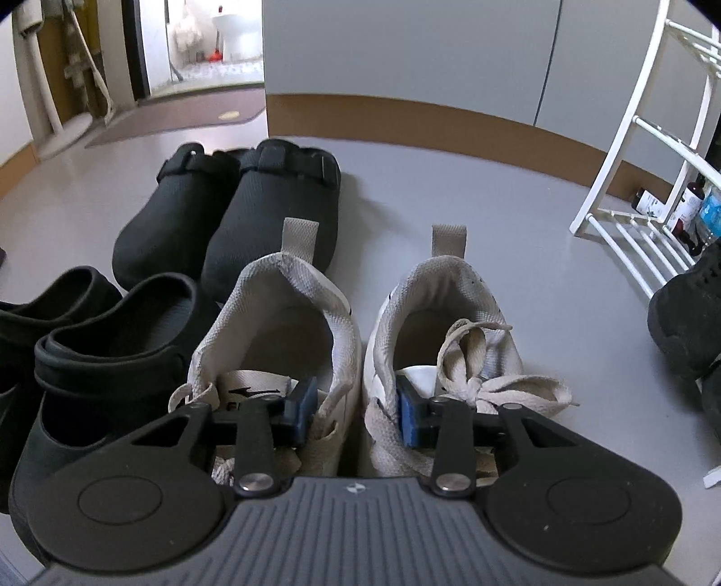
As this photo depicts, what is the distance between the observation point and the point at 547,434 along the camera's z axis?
0.240 ft

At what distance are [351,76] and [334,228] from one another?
321 millimetres

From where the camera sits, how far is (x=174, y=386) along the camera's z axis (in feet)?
0.608

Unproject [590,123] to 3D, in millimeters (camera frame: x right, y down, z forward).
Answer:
(426, -335, 434)

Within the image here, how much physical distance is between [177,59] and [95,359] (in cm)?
273.0

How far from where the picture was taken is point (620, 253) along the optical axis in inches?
13.12

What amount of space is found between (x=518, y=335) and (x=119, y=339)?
340 mm

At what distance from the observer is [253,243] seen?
26.2cm

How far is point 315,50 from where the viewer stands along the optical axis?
42.2 cm

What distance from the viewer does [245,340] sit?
0.173 meters

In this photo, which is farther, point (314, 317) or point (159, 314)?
point (159, 314)

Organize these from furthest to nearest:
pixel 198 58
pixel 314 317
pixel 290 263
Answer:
pixel 198 58, pixel 314 317, pixel 290 263

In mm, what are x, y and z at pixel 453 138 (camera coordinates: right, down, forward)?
(168, -299, 526)

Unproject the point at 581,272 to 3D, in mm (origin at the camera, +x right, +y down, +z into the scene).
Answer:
(284, -42, 356)

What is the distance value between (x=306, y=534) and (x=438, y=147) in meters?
0.617

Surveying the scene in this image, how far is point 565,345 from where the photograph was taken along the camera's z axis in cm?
28.1

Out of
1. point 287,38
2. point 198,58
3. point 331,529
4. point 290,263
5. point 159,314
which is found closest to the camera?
point 331,529

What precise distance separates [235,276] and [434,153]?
45.1 cm

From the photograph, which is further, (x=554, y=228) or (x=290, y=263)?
(x=554, y=228)

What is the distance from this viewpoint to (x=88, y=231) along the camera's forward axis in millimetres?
368

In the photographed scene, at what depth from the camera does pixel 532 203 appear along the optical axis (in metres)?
0.458

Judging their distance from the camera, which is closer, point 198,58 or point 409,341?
point 409,341

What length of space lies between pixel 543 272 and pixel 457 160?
28.7 cm
